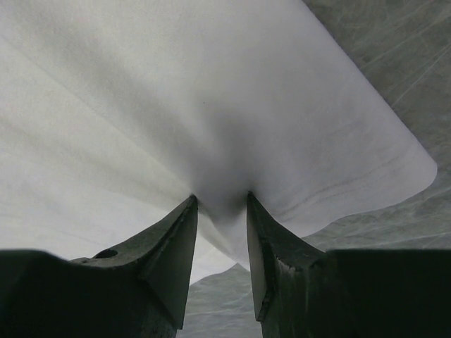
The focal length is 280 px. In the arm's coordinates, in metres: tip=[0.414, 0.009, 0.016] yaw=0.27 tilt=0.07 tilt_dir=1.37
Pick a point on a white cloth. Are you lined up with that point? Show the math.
White cloth: at (139, 105)
Where the gripper would land: (221, 196)
Gap right in the picture ≈ -0.032 m
Gap up in the picture ≈ 0.058 m
Picture right, in the arm's axes = (cos(yaw), sin(yaw)) = (cos(0.27), sin(0.27)) = (0.964, 0.267)
Picture up, in the arm's axes = (-sin(yaw), cos(yaw)) = (-0.267, 0.964)
Move = gap right × picture right + gap up × picture up = -0.032 × (0.964, 0.267) + 0.058 × (-0.267, 0.964) = (-0.046, 0.047) m
Goal = tip + move = (0.414, 0.009) + (-0.046, 0.047) = (0.368, 0.056) m
Length of the move = √((-0.046)² + 0.047²) = 0.066 m
Lined up (within 0.02 m)? 0.066 ≥ 0.02, so no
